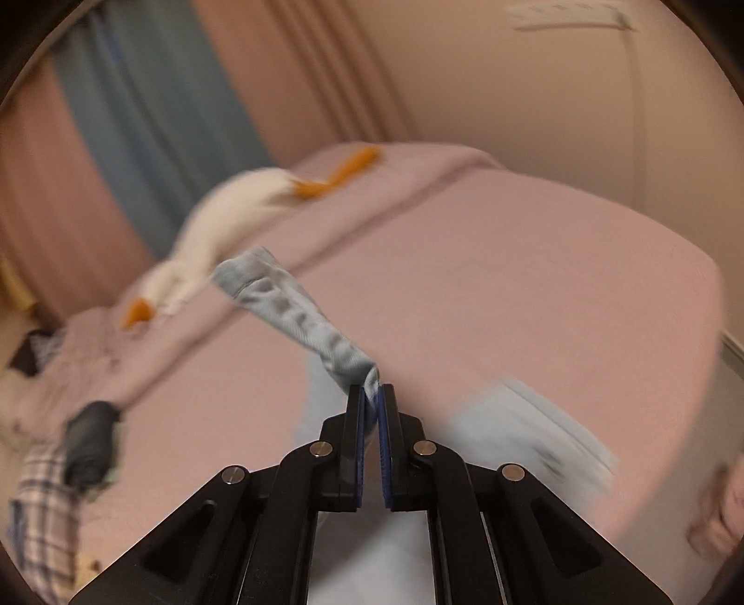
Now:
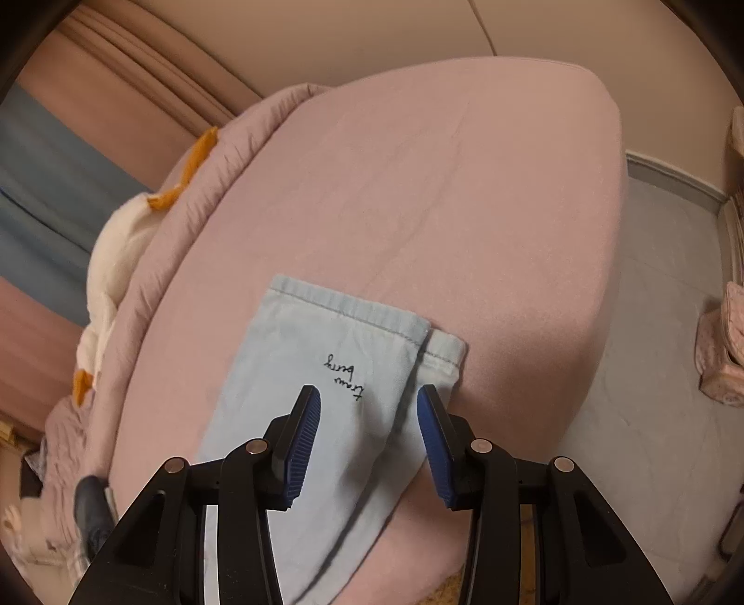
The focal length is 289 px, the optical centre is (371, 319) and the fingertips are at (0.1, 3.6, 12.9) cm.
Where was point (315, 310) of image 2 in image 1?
[532, 411]
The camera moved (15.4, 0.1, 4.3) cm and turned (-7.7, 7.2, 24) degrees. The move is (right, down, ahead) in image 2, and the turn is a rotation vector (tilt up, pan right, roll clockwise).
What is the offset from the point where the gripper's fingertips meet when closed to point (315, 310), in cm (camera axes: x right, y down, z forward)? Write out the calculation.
In image 1: (532, 411)
Lens distortion: too large to triangulate
Depth ~ 20.6 cm
Right of the camera = (x - centre x) * depth / focal length = (315 - 371) * 20.6 / 289 = -4.0 cm
Down from the camera = (y - centre y) * depth / focal length = (310 - 319) * 20.6 / 289 = -0.6 cm
From the fingertips = (right, down, depth) - fingertips = (-4.0, -0.6, 20.6) - (0.1, 3.6, 12.9) = (-4.1, -4.2, 7.7) cm
Is that point where the fingertips would close? no
